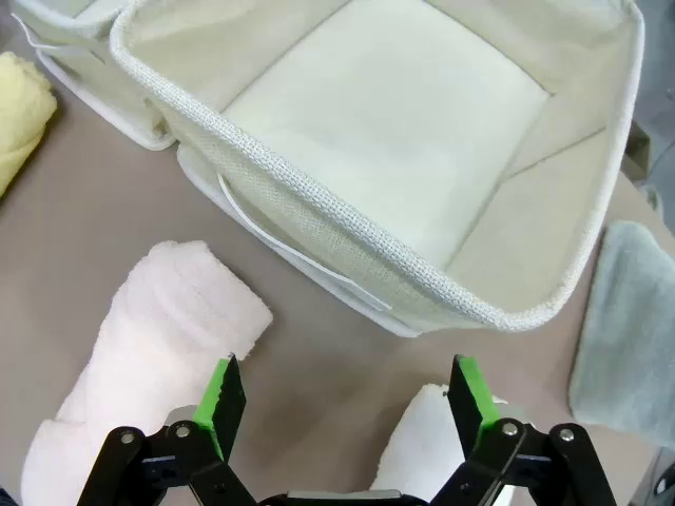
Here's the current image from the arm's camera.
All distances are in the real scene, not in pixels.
Estimate the distance that separates the point at (550, 323) and the point at (586, 252).
=> 17.6 cm
Estimate the distance that separates the point at (534, 402) and the point at (658, 139).
=> 158.1 cm
Estimate the distance that separates the point at (450, 245) and the point at (15, 283).
=> 33.9 cm
